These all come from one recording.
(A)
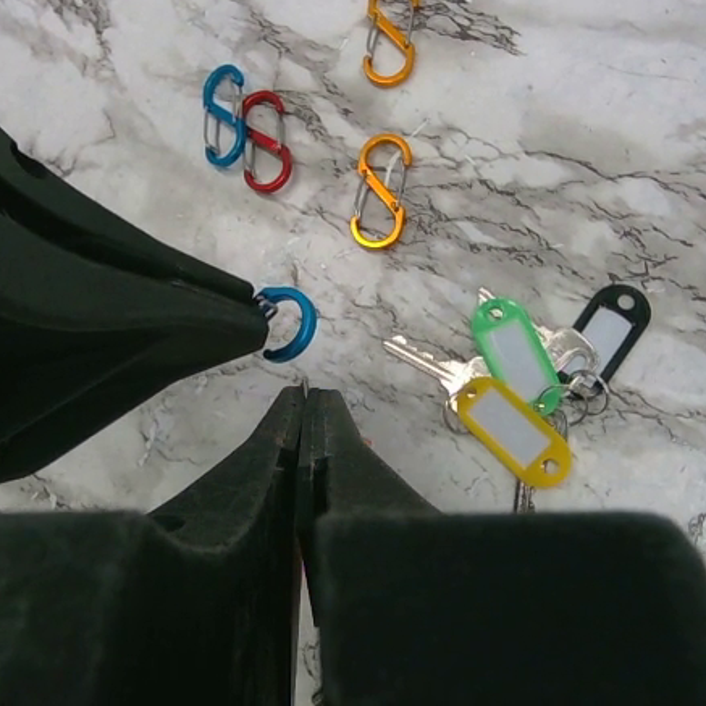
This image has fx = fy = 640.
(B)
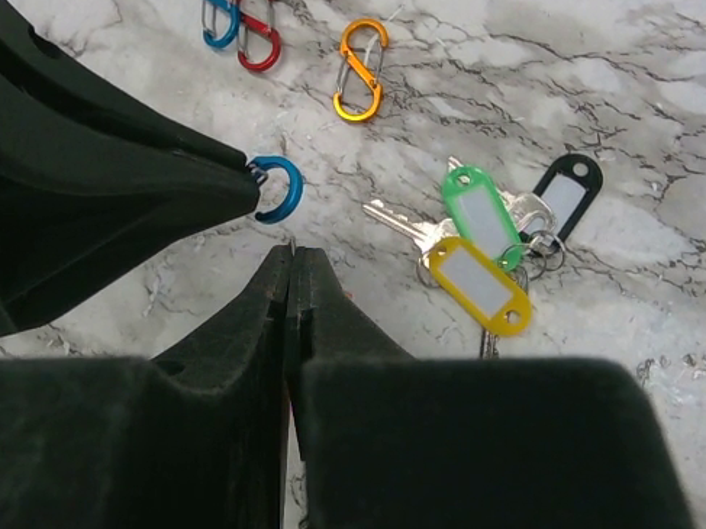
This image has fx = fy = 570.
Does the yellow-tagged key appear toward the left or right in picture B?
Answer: Right
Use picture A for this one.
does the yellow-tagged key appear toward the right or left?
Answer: Right
